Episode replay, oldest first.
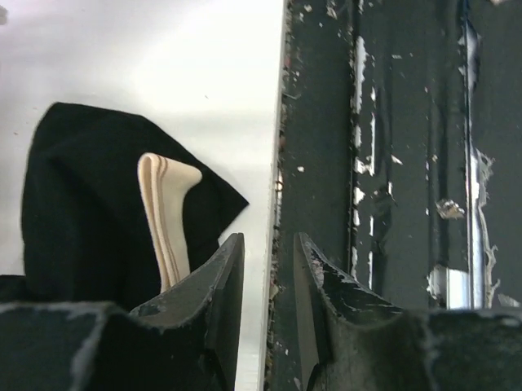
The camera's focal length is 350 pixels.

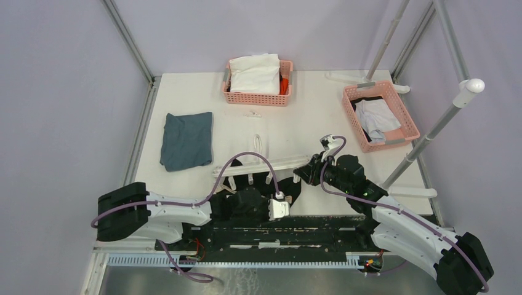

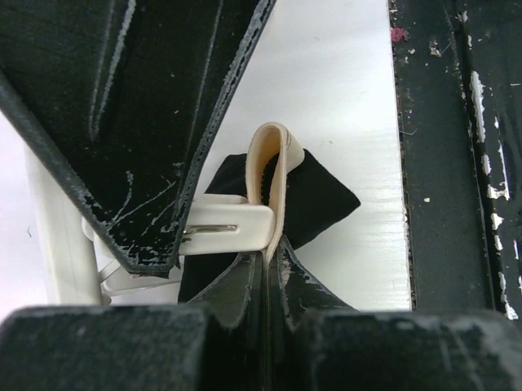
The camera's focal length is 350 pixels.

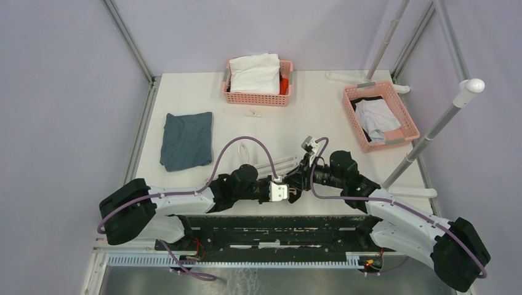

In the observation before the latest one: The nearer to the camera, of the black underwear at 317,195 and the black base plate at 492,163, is the black underwear.
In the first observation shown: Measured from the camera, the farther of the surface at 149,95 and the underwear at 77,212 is the surface at 149,95.
